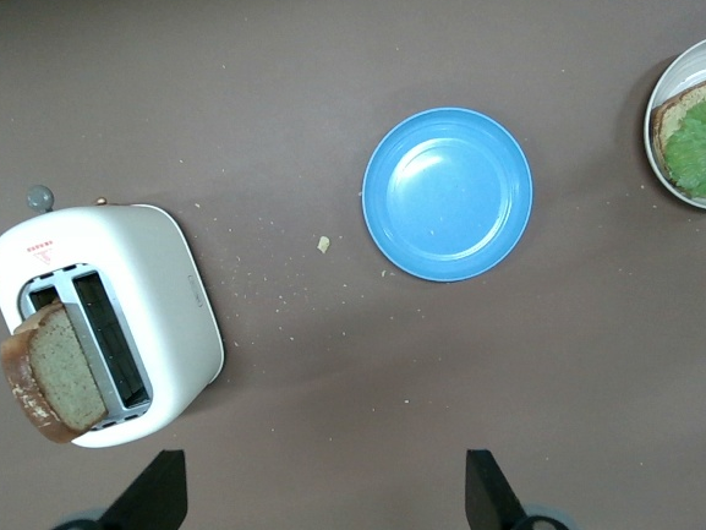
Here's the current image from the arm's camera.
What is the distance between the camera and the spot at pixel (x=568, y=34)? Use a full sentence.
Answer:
The spot at pixel (x=568, y=34) has a depth from the camera of 21.9 inches.
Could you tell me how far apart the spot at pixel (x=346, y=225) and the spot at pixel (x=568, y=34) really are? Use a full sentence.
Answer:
The distance of the spot at pixel (x=346, y=225) from the spot at pixel (x=568, y=34) is about 13.5 inches.
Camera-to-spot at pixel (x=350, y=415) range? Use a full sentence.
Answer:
The camera is separated from the spot at pixel (x=350, y=415) by 23.7 inches.
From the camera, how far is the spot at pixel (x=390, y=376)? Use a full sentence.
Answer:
Looking through the camera, the spot at pixel (x=390, y=376) is about 23.5 inches away.
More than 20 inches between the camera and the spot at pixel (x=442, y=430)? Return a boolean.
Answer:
True
